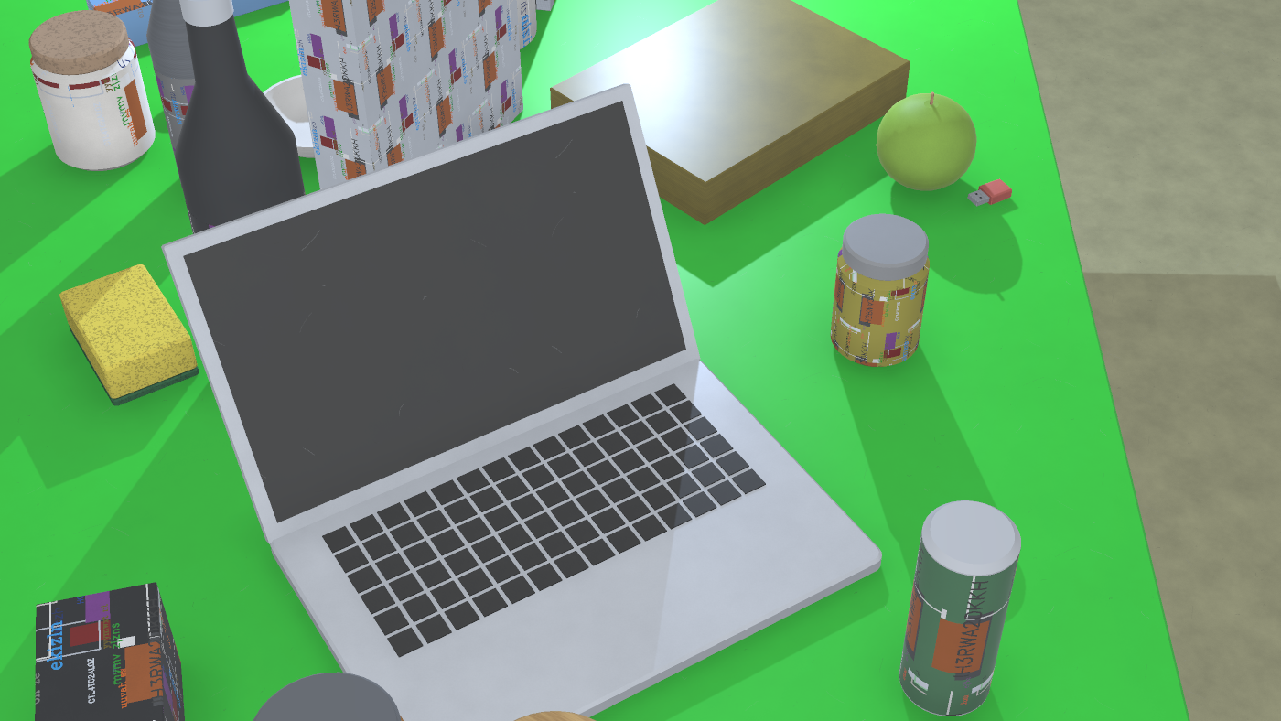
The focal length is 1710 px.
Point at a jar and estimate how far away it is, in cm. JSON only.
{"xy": [91, 90], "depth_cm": 132.8}
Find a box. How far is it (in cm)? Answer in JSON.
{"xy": [744, 97], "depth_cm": 138.3}
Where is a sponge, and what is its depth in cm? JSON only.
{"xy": [129, 334], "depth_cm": 118.6}
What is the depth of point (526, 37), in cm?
150.2
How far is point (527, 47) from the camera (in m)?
1.516
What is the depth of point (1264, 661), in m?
2.022
